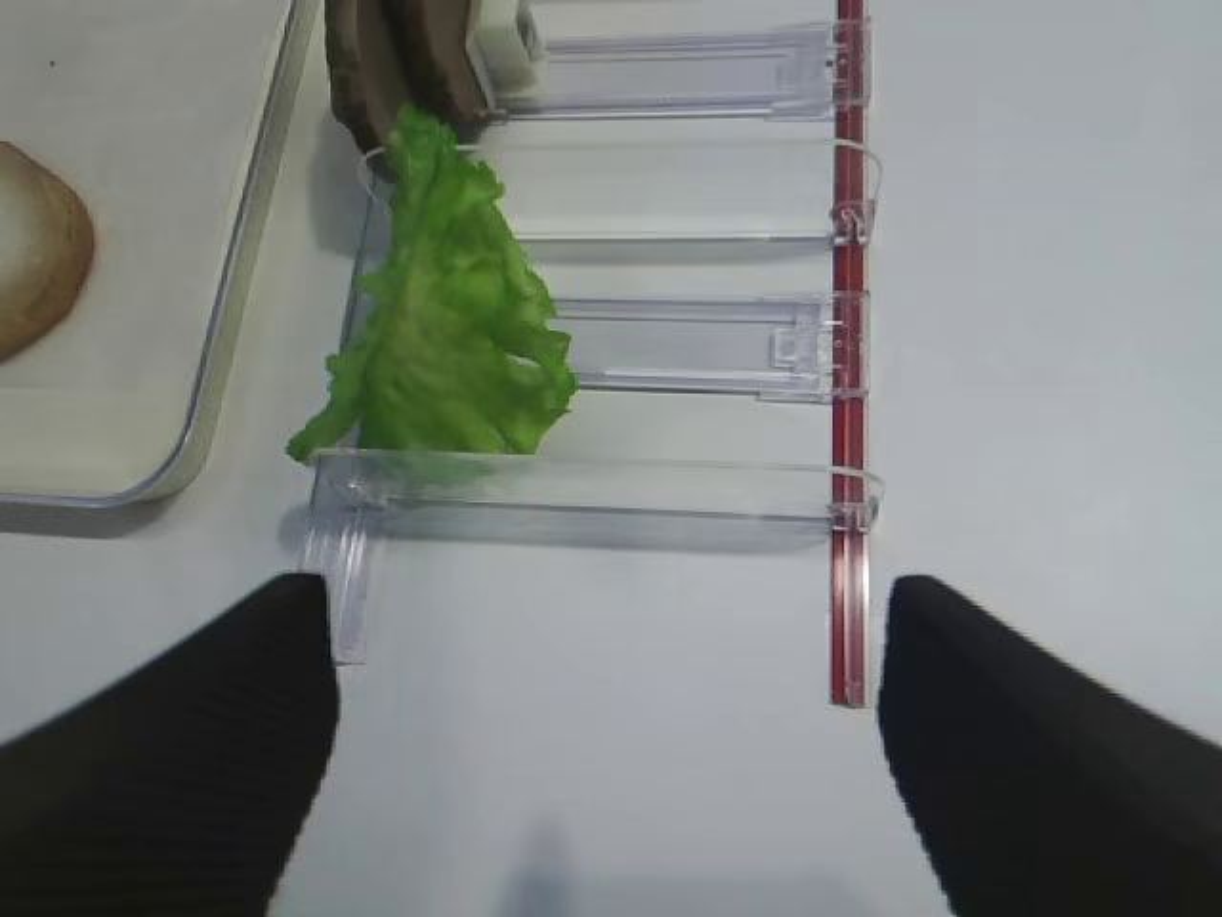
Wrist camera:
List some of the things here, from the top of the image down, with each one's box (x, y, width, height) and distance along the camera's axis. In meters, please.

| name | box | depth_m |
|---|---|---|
| white tray | [0, 0, 306, 506] | 0.398 |
| white block | [470, 0, 76, 97] | 0.349 |
| green lettuce leaf | [288, 107, 289, 355] | 0.284 |
| brown bread bun | [0, 141, 95, 220] | 0.363 |

